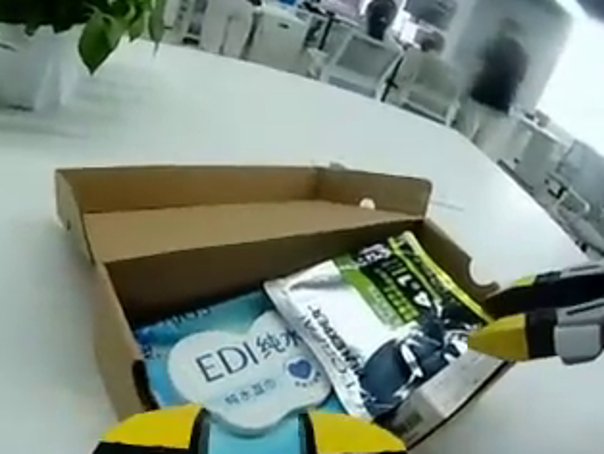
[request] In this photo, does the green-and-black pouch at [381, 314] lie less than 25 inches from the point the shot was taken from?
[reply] Yes
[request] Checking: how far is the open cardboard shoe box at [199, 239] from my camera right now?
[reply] 24.1 centimeters
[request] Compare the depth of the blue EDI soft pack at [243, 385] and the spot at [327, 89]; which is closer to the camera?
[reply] The blue EDI soft pack at [243, 385]
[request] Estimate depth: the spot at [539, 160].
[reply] 405.8 centimeters
